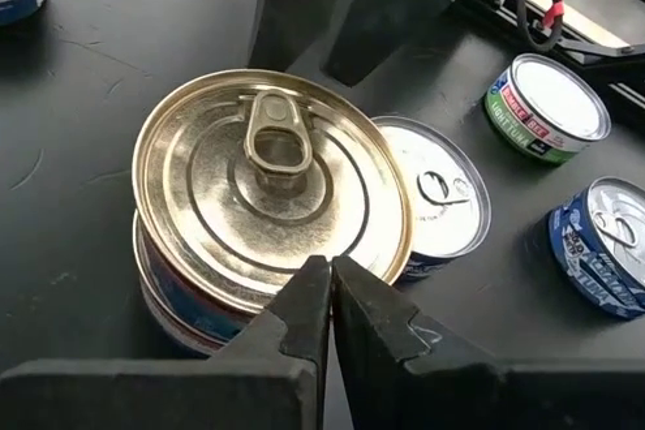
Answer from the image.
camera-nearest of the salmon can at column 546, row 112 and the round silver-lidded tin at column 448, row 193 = round silver-lidded tin
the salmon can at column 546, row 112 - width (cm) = 8
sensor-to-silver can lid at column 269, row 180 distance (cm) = 13
